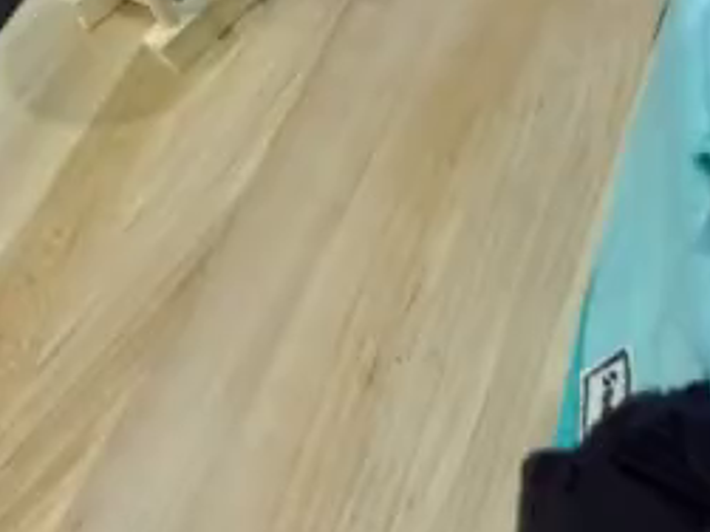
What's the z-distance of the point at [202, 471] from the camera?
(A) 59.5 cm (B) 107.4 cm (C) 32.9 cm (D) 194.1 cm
C
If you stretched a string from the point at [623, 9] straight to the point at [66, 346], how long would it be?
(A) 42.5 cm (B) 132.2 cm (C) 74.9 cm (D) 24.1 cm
D
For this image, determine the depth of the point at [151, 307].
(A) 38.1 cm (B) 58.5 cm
A
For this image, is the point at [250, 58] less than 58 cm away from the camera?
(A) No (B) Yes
B
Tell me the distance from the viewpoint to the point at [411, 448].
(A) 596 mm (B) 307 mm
B
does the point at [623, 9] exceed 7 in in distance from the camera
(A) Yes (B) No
A
